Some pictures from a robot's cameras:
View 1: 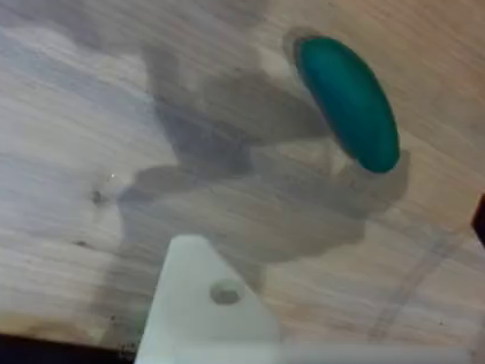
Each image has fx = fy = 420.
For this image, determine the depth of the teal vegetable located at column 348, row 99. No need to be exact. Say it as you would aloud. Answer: Twenty-two centimetres.
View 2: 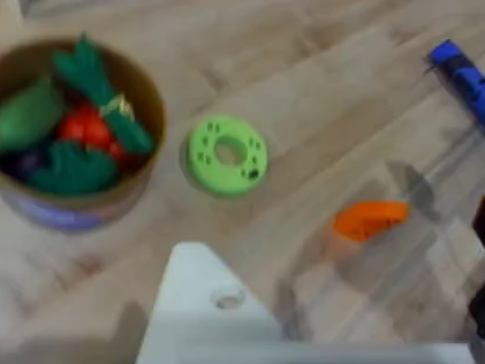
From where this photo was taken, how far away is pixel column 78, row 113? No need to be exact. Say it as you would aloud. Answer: Thirty-eight centimetres.
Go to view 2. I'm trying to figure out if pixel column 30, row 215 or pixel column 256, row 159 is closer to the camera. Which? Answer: Pixel column 30, row 215.
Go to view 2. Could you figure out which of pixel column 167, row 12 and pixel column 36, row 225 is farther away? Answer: Pixel column 167, row 12.
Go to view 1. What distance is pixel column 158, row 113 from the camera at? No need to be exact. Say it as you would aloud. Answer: Twenty-two centimetres.
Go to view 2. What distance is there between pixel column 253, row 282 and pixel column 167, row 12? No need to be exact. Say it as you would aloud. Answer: Thirty-four centimetres.
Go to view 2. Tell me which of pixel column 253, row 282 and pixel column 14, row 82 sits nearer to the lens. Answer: Pixel column 14, row 82.
